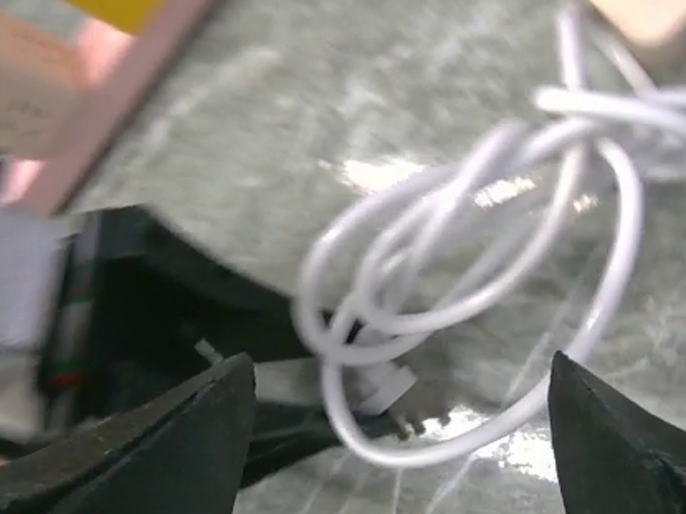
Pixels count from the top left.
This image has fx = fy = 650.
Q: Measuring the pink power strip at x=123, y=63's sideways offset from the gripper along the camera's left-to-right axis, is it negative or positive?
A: Negative
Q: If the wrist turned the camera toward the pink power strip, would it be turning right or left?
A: Left
